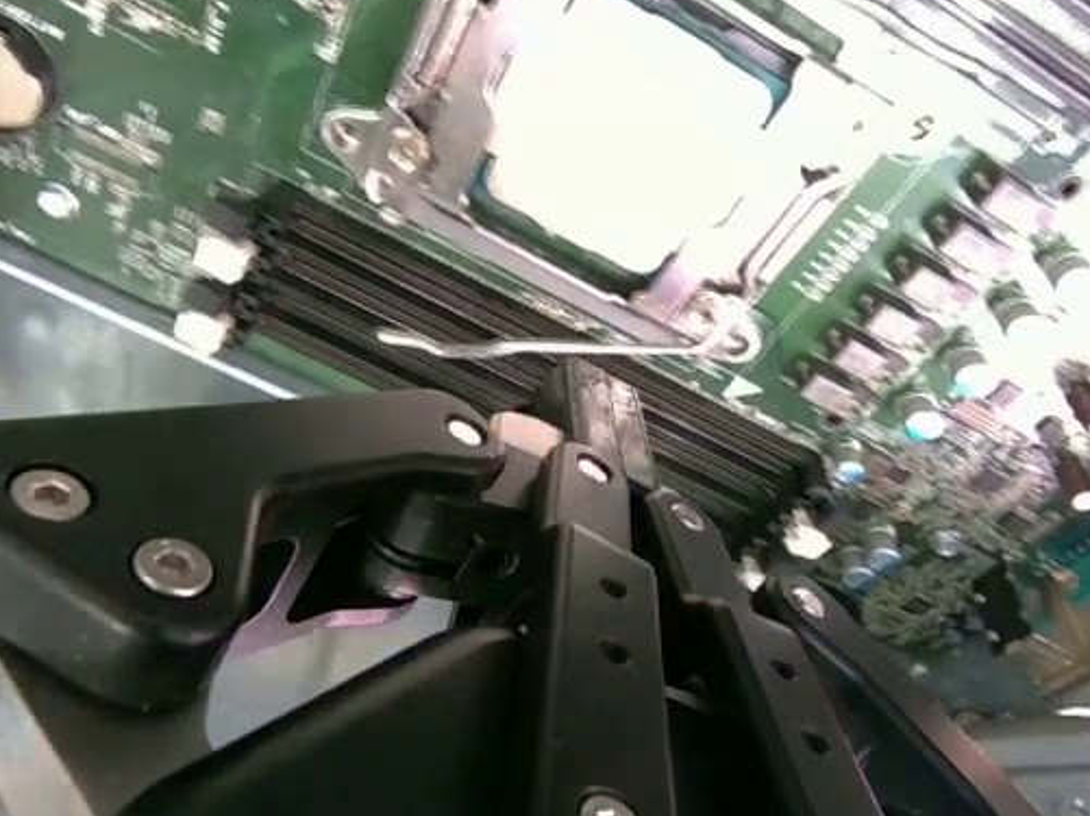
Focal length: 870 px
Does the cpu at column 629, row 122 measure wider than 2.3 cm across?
yes
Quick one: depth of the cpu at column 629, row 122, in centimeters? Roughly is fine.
16
